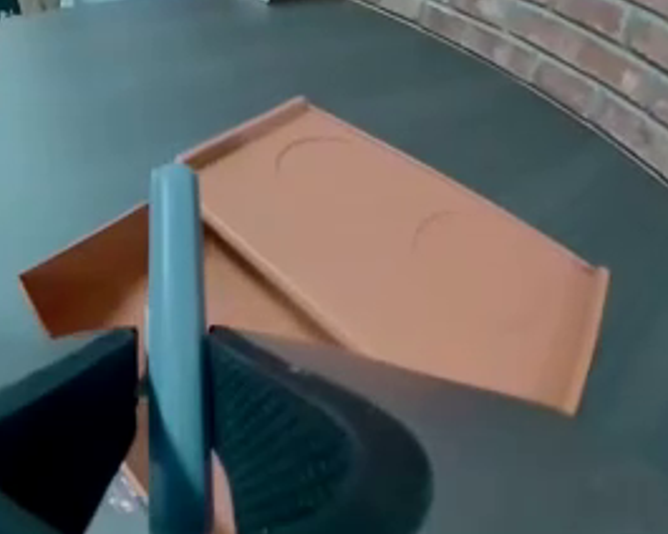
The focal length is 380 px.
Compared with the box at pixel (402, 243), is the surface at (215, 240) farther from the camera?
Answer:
Yep.
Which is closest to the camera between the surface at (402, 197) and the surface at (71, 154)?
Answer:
The surface at (402, 197).
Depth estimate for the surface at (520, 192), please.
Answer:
Approx. 40.7 centimeters.
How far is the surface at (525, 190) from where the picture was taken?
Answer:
Approx. 41.2 centimeters.
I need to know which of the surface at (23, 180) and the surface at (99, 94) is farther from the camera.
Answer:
The surface at (99, 94).
